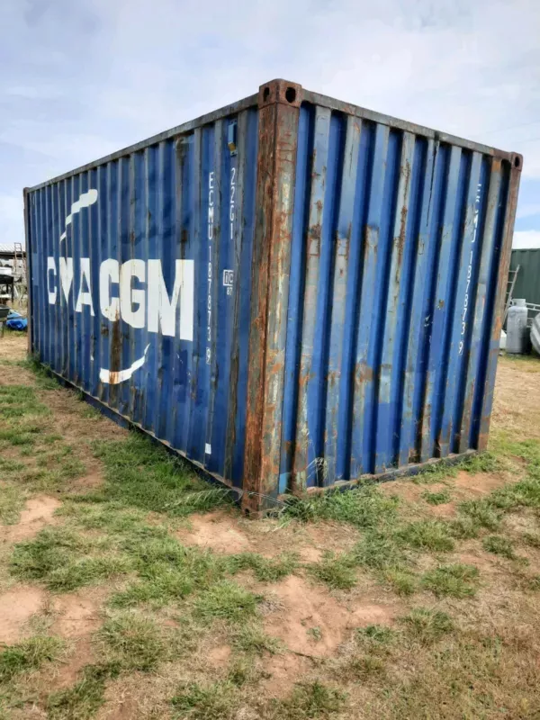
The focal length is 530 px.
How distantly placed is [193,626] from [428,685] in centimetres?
115

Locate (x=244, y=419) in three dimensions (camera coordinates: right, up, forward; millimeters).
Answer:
(-196, -458, 4027)

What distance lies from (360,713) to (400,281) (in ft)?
10.6

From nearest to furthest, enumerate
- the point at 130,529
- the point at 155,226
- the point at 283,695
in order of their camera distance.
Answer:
the point at 283,695
the point at 130,529
the point at 155,226

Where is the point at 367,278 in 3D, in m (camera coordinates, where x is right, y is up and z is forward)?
(0.79, 0.66, 4.27)

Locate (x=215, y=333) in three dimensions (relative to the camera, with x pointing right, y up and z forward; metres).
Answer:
(-0.44, 0.22, 4.28)

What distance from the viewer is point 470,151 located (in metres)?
4.77

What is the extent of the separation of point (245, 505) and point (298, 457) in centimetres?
54

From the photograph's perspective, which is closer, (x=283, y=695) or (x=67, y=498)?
(x=283, y=695)

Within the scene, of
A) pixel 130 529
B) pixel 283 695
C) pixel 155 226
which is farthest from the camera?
pixel 155 226

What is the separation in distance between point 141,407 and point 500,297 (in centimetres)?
387

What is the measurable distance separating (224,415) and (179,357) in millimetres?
878

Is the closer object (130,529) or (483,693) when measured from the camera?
(483,693)

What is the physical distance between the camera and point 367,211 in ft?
13.6

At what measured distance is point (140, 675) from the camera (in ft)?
7.77

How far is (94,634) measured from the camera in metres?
2.62

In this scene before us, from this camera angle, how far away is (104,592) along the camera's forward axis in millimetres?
2959

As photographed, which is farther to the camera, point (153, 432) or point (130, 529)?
point (153, 432)

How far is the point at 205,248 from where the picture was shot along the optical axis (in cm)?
436

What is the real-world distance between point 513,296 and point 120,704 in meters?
18.9

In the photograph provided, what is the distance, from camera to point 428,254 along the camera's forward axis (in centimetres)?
469

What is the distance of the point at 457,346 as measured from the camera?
5.13m

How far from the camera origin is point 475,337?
5.23 metres
